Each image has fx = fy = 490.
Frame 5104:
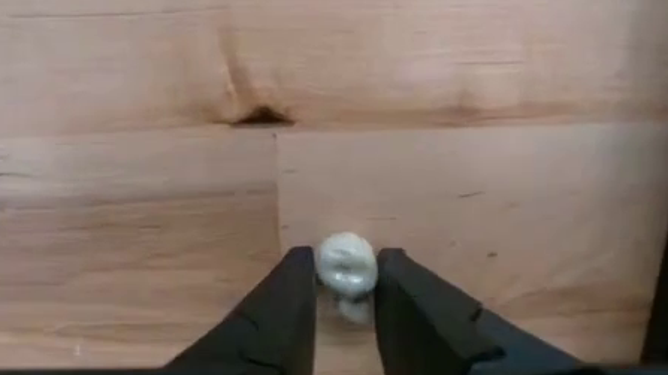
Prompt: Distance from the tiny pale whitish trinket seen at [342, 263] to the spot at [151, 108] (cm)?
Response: 4.8 cm

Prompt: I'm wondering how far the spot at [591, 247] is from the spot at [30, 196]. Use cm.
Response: 11.5 cm

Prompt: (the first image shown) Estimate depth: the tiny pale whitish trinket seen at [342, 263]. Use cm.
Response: 10.0 cm

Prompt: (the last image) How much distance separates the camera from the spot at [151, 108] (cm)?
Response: 8.7 cm

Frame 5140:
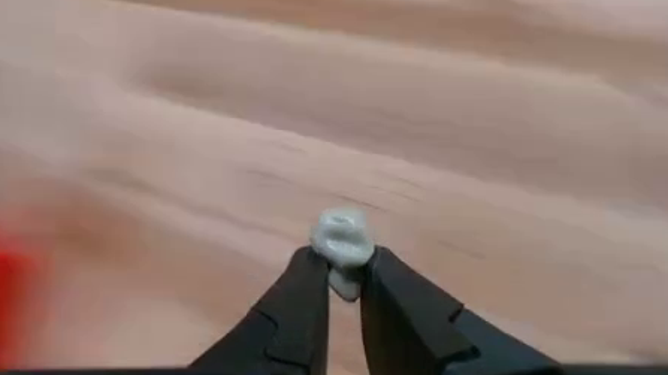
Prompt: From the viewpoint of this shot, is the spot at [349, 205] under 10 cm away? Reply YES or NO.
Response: NO

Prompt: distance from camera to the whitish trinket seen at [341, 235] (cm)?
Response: 10.1 cm

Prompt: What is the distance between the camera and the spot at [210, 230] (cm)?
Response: 21.1 cm

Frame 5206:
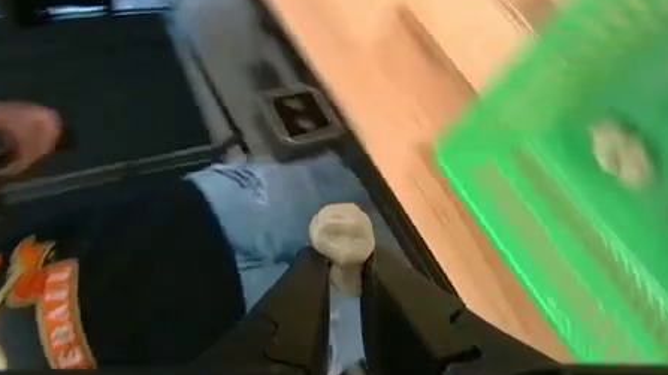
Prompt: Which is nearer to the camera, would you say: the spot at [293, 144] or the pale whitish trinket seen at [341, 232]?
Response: the pale whitish trinket seen at [341, 232]

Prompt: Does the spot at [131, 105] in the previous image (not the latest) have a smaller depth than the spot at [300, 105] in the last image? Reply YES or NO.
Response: YES

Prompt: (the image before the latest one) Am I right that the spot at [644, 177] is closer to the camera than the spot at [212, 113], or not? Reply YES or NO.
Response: YES

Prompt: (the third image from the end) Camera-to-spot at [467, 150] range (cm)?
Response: 9.6 cm

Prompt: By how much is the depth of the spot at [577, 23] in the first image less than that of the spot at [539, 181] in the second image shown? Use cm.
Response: 8.0 cm

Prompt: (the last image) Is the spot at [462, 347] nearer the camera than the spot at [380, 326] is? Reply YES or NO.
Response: YES

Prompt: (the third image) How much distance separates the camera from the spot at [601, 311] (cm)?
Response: 20.2 cm

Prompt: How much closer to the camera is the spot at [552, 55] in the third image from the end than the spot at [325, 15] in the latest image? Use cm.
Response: 24.9 cm

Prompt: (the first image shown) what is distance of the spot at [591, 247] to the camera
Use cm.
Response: 10.6 cm

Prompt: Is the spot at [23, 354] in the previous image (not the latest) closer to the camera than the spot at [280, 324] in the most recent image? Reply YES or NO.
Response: NO

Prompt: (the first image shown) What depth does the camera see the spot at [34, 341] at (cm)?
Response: 9.9 cm

